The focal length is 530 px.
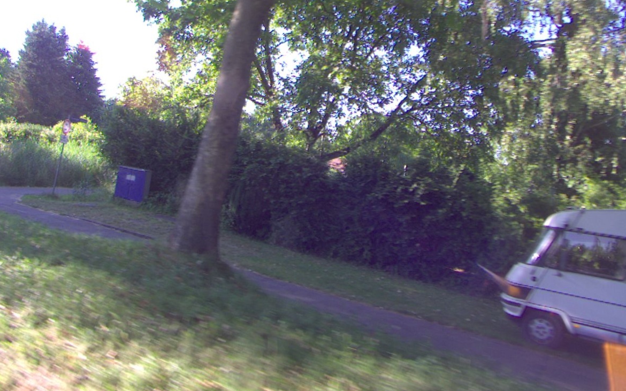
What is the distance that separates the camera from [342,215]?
16291mm

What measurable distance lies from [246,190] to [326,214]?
2.79m

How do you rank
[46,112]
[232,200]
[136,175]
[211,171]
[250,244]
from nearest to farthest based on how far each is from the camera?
1. [211,171]
2. [250,244]
3. [232,200]
4. [136,175]
5. [46,112]

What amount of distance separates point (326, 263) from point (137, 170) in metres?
8.24

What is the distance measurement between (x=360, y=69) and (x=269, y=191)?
204 inches

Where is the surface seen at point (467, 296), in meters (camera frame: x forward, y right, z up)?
(13.77, 3.92, -2.47)

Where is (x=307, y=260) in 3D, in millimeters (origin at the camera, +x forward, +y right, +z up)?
(15150, -174, -1789)

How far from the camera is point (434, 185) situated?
14.8 meters

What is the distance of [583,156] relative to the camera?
42.0ft

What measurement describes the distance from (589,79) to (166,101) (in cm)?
1615

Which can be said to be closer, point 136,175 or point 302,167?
point 302,167

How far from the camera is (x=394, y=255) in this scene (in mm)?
16143

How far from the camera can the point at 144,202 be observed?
61.4ft

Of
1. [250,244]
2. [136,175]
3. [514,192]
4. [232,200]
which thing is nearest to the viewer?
[514,192]

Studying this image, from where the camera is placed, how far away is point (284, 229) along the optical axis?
17.4 metres

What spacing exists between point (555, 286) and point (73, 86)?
224ft

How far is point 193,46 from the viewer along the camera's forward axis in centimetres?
2146

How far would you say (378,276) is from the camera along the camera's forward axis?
1440 centimetres

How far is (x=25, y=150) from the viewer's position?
25.4m

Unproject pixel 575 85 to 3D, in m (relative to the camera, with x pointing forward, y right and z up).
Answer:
(12.64, 6.20, 2.52)

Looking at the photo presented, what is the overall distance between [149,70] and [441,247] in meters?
16.3

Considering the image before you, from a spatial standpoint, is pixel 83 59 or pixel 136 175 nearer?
pixel 136 175

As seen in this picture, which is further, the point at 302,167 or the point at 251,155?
the point at 251,155
